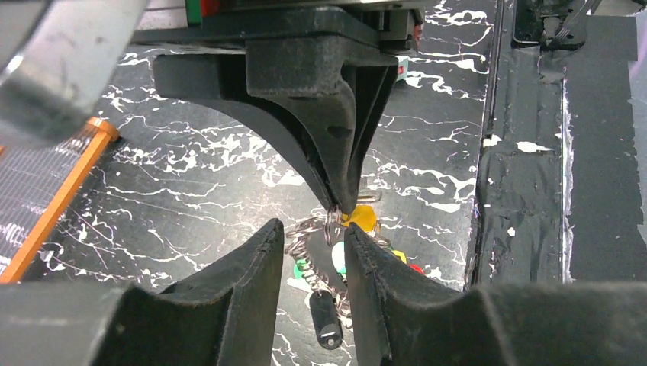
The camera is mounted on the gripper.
Estimate depth: the spot at pixel column 355, row 288. 10.0 cm
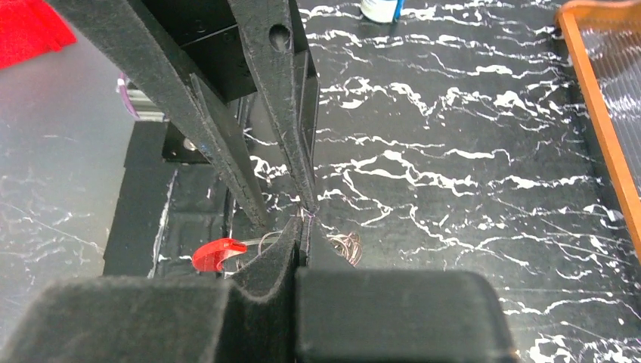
Estimate depth: the spot at pixel column 182, row 168. 38.2 cm
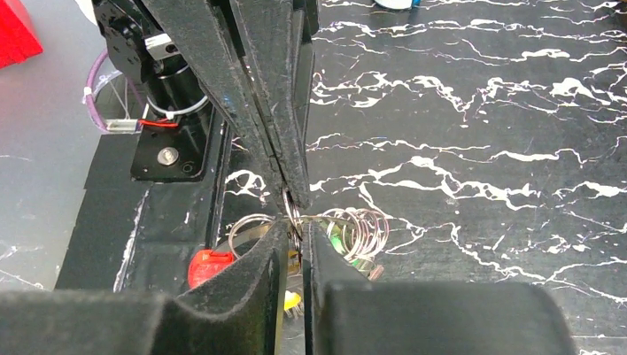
Estimate depth: the spot at pixel column 375, row 267. 30.9 cm
